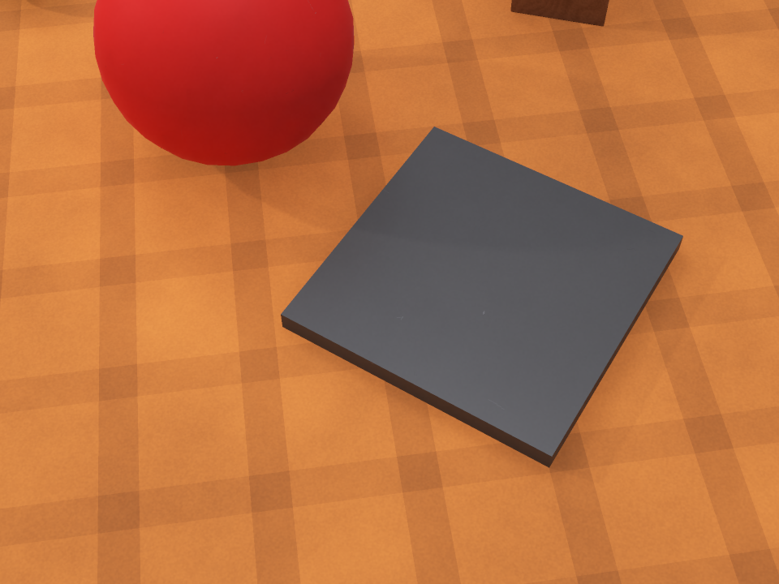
**Report the depth value at the tile at (486,291).
a. 144.6 cm b. 67.2 cm c. 14.5 cm d. 31.2 cm**
d

**Please work out how wide the tile at (486,291) is.
a. 8.3 cm b. 23.1 cm c. 11.7 cm d. 16.4 cm**
a

